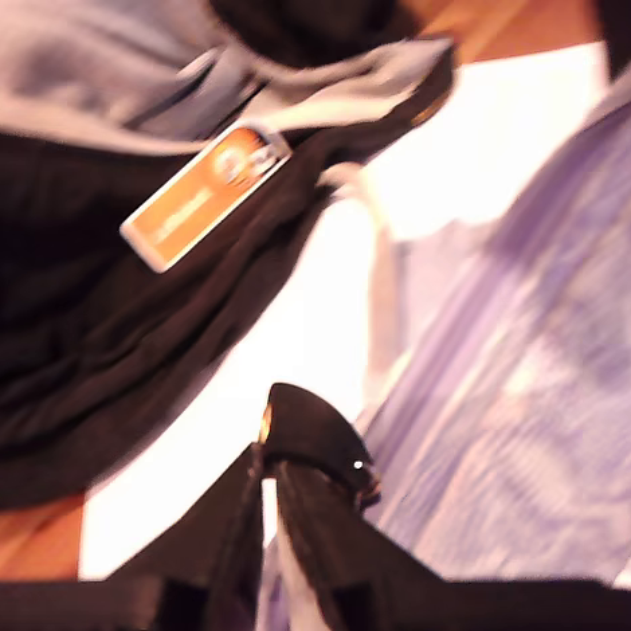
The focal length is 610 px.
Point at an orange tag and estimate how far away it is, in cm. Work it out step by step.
Position in the image: (243, 157)
Opposite edges: (137, 253), (270, 133)
Apparent size = sqrt((270 - 137)**2 + (253 - 133)**2) = 179 px
Real size ~ 10.2 cm
Depth = focal length * real size / apparent size = 610 * 10.2 / 179 = 34.8 cm
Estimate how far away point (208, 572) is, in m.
0.081
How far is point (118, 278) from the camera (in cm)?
34.8
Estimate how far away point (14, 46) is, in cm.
29.8
